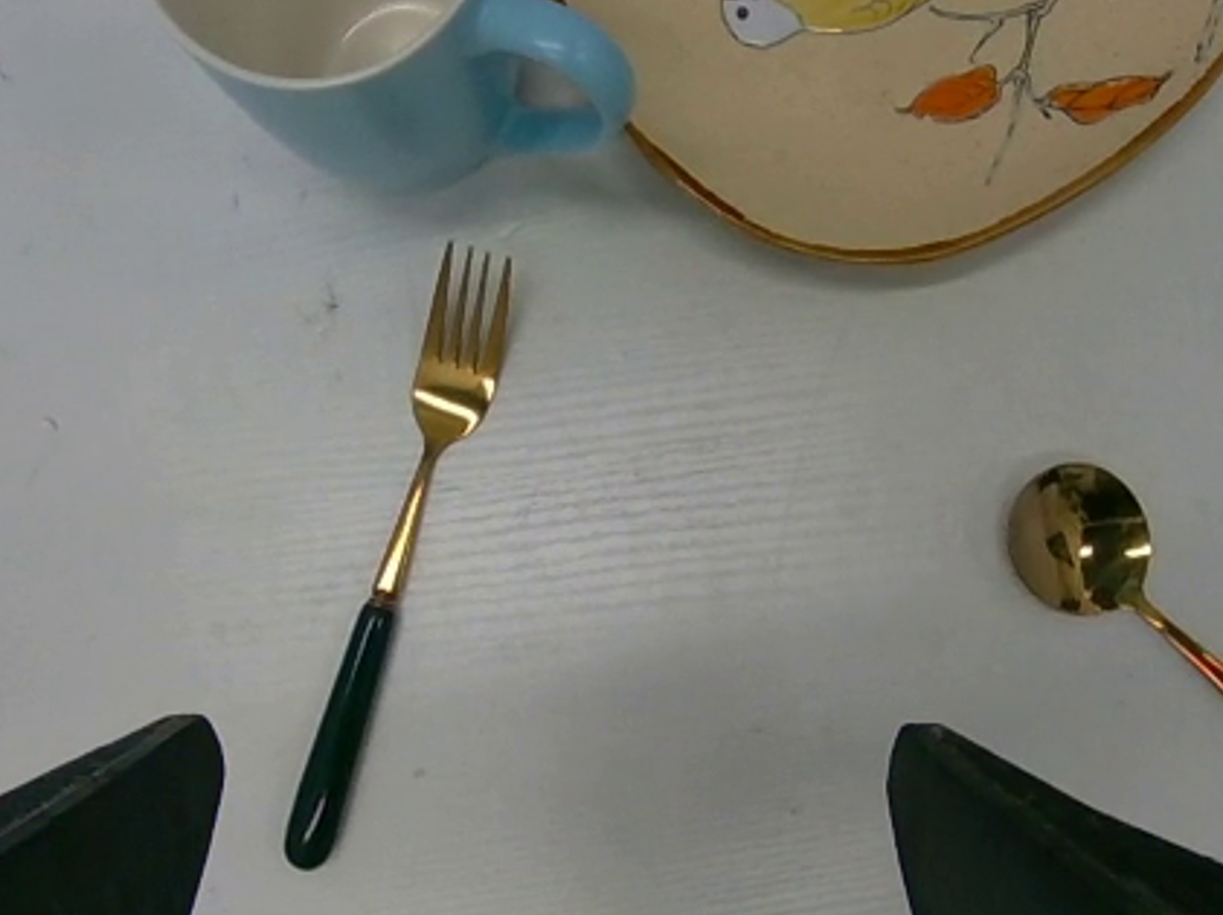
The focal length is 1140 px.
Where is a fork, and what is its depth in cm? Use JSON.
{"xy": [469, 326], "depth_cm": 33.8}
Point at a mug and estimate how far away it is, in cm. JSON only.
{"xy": [370, 30], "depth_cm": 33.7}
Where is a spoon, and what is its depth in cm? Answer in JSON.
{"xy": [1082, 550], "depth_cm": 31.4}
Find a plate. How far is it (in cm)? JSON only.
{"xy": [887, 79], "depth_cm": 32.1}
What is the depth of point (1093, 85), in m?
0.31
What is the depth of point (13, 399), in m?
0.35
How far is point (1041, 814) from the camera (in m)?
0.11
